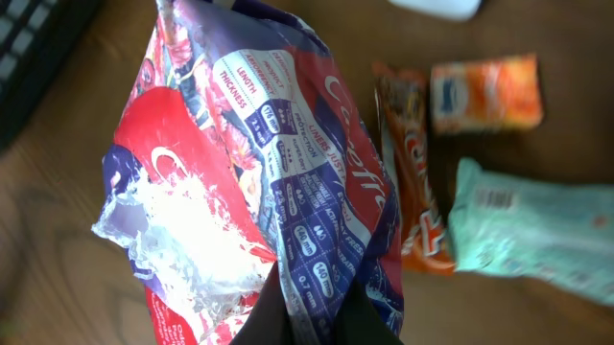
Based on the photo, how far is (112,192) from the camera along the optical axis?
4.54 inches

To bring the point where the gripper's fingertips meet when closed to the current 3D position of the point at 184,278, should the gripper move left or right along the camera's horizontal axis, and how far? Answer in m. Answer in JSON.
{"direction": "left", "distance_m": 0.039}

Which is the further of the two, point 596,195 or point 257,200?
point 596,195

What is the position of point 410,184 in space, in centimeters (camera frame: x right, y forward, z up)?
(8.3, 24.4, -1.0)

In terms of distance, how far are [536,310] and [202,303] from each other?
0.777ft

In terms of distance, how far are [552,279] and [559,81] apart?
0.155 m

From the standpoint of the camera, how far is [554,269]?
0.648ft

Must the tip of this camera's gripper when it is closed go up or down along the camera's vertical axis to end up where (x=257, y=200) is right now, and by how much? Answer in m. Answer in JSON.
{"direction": "up", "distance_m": 0.028}

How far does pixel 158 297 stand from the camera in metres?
0.123

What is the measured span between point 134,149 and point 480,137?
0.252m

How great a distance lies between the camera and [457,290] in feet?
0.769

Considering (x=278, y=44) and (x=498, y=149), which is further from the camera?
(x=498, y=149)

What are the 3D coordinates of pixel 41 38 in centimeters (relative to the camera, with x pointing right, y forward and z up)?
(-32.7, 38.4, 16.5)

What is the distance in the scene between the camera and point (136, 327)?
304 mm

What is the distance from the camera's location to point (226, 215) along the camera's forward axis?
89mm

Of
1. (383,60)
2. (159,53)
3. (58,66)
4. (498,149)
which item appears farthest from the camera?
(58,66)

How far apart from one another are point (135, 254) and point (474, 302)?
0.231 meters

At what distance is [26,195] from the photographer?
15.37 inches

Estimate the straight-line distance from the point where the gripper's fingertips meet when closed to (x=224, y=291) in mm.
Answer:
24

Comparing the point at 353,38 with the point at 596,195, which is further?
the point at 353,38

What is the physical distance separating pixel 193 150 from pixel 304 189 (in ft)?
0.127

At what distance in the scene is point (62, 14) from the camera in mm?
391

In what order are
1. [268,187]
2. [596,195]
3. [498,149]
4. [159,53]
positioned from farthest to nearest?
[498,149] > [596,195] > [159,53] > [268,187]

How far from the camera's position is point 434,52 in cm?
28.1

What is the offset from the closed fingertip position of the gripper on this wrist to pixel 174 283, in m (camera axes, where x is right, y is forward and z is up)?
(-0.044, 0.010, -0.003)

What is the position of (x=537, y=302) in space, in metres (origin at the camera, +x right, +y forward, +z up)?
(0.166, 0.219, -0.093)
